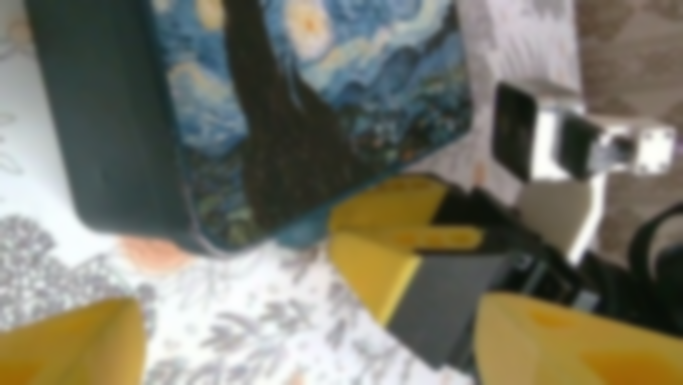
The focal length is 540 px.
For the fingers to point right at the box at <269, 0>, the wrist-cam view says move up.
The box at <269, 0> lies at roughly 16.4 cm from the camera.
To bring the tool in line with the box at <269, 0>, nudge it left.
